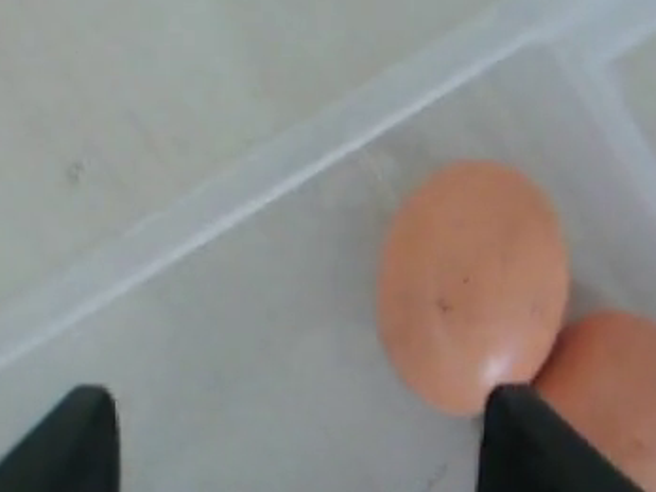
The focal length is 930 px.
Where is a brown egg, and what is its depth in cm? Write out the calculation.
Pixel: (473, 265)
Edge pixels: (432, 403), (510, 169)
Span in pixels = √((510 − 432)² + (403 − 169)²) = 247 px
Physical span ≈ 5.4 cm
Depth = focal length × physical span / span in pixels = 930 × 5.4 / 247 = 20.3 cm
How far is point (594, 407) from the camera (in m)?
0.201
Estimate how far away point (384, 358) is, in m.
0.240
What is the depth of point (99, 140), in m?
0.240
